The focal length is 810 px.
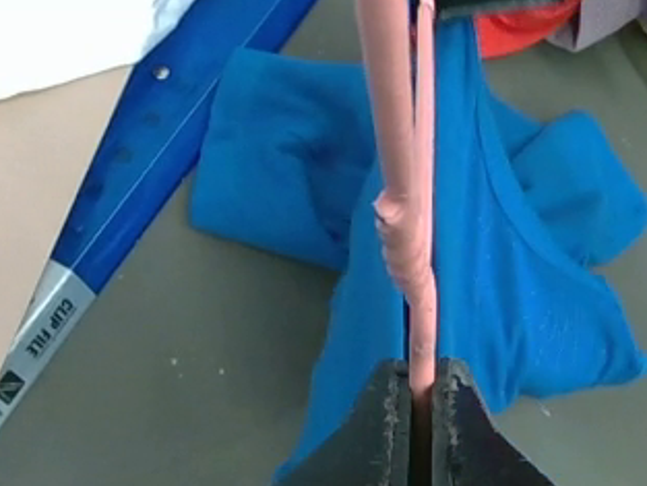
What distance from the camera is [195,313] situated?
37.8 cm

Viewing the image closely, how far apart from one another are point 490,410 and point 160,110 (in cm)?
21.2

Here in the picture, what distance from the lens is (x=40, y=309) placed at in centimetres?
34.6

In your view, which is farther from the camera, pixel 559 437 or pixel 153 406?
pixel 559 437

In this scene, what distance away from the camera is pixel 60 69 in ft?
1.183

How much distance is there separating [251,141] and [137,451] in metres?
0.153

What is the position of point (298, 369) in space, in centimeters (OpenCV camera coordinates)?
(-1.1, 5.9, 38.0)

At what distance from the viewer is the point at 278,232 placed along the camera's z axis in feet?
1.278

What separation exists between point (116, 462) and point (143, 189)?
122mm

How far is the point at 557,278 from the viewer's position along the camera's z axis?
1.225 ft

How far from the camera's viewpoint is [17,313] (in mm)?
316

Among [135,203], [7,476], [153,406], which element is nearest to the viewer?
[7,476]

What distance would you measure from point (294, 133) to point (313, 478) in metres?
0.326

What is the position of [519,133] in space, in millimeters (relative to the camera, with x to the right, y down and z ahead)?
(111, -62, 450)

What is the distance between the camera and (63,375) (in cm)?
35.2

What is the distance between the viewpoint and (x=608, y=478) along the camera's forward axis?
1.318 feet

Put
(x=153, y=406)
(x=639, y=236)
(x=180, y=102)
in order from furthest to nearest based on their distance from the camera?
(x=639, y=236) > (x=180, y=102) > (x=153, y=406)

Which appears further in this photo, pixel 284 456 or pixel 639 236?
pixel 639 236

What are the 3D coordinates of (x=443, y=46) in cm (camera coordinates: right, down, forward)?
(5.4, -8.7, 36.1)

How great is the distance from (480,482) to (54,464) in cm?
28.8

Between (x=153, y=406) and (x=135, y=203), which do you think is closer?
(x=153, y=406)

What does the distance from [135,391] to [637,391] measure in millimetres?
264

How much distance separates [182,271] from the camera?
1.260 feet
